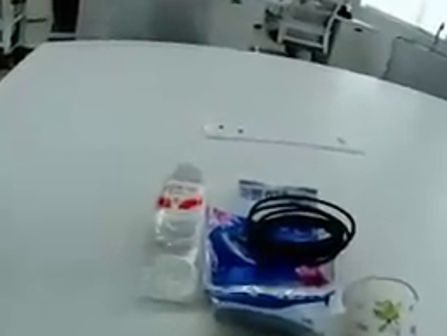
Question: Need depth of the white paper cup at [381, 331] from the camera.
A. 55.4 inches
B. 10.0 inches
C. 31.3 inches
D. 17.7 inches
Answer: B

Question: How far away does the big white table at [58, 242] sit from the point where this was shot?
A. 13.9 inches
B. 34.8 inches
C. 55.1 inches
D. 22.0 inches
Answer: A

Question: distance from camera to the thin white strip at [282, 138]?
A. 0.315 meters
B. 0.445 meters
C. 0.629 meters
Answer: C

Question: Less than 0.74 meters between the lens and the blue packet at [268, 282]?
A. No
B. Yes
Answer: B

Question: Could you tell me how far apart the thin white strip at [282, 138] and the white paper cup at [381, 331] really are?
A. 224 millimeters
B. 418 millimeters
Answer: B

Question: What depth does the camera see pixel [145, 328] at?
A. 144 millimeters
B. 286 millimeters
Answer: B

